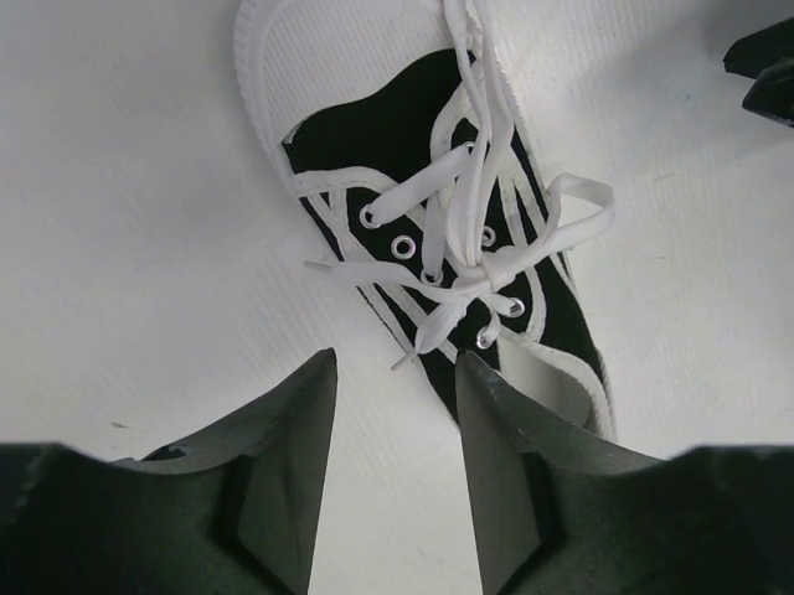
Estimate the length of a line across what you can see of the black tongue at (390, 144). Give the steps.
Physical size ≈ 3.0 cm
Opposite edges: (366, 98), (408, 177)
Size in the image = √((408 - 366)² + (177 - 98)²) = 89 px
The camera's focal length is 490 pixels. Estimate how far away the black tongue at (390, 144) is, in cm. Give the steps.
Distance = focal length × physical size / size in the image = 490 × 3.0 / 89 = 16.5 cm
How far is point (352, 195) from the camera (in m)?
0.17
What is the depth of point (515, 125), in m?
0.18
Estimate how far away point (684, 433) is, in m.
0.32
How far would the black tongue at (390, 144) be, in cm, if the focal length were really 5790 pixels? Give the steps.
Distance = focal length × physical size / size in the image = 5790 × 3.0 / 89 = 195.2 cm
